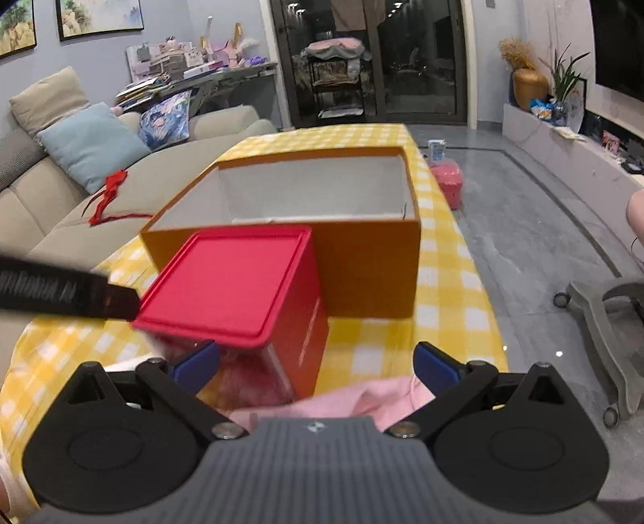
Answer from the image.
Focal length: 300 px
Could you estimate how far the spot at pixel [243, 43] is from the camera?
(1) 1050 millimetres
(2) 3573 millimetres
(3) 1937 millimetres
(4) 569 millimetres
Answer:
3
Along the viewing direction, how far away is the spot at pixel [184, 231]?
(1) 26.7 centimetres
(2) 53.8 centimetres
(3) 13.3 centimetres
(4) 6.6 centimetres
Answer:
1
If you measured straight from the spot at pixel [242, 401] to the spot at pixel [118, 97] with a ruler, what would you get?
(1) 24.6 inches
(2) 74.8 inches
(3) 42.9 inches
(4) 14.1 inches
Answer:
2
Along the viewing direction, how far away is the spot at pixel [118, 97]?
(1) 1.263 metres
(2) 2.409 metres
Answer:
1
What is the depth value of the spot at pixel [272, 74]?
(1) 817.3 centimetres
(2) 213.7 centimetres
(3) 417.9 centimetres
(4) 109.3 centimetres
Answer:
2
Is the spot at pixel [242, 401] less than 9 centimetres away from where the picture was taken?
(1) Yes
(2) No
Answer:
2
